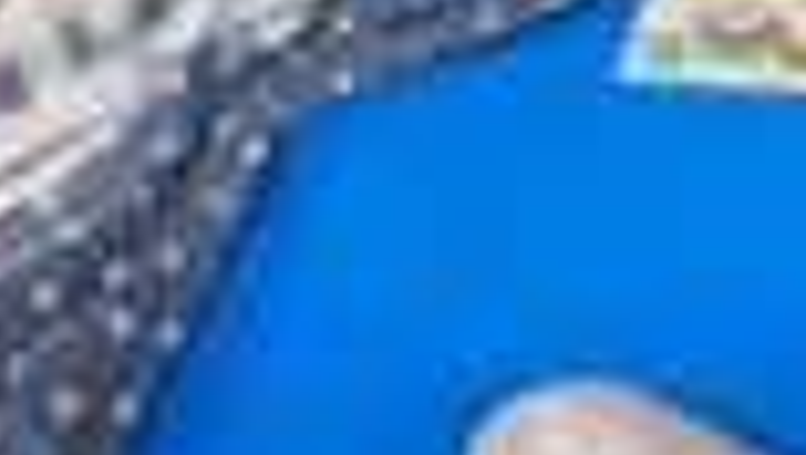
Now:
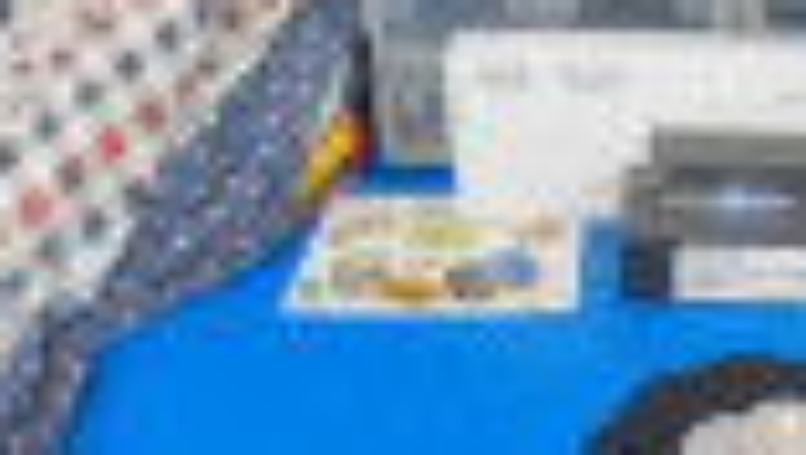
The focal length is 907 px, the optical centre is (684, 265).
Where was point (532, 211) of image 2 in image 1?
out of view
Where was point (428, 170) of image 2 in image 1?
out of view
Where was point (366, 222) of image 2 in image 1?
out of view
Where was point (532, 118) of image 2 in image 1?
out of view
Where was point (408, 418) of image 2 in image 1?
out of view
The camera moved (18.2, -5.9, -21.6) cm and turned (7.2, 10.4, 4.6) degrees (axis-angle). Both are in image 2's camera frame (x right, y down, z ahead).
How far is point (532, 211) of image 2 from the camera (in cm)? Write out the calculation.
Match in image 1: out of view, so can't triangulate
Depth ≈ 68.6 cm
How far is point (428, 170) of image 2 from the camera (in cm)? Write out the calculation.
Match in image 1: out of view, so can't triangulate
Depth ≈ 75.2 cm
